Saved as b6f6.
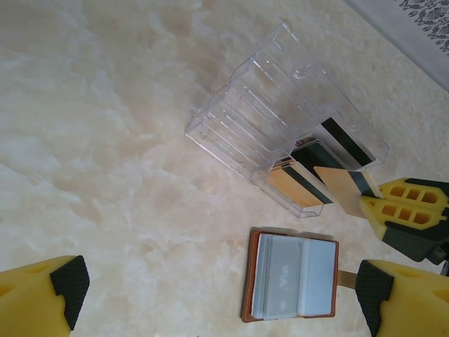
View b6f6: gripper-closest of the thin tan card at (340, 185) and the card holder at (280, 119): thin tan card
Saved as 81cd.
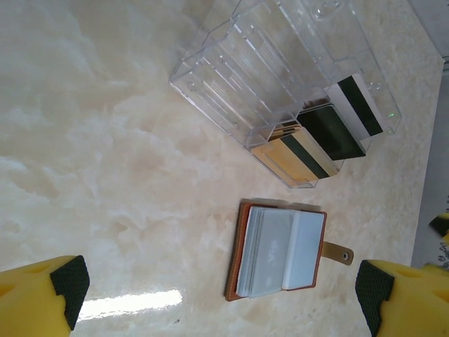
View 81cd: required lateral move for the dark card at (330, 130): right
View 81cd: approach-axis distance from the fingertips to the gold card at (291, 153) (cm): 19.0
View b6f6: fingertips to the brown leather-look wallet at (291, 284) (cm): 28.3
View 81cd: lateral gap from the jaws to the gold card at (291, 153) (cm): right 7.0
